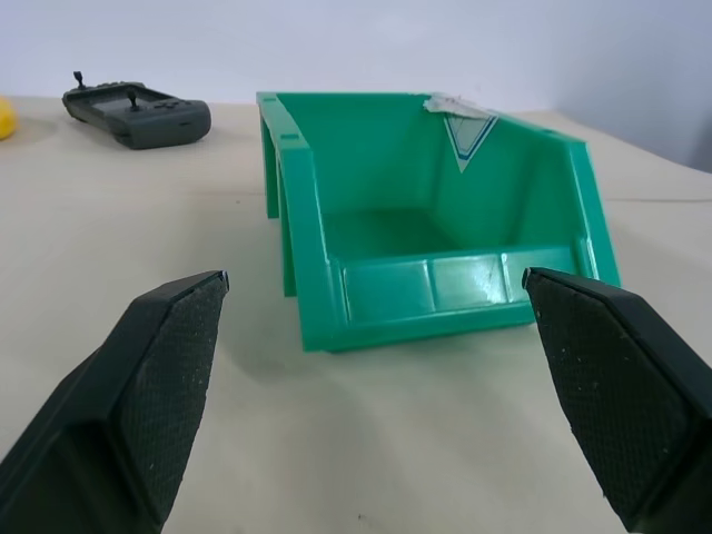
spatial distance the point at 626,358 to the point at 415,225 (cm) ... 23.3
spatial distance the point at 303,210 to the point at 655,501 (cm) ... 12.1
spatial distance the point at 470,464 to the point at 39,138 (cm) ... 53.5
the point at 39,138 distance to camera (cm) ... 46.5
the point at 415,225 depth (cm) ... 29.5
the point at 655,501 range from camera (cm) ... 6.1
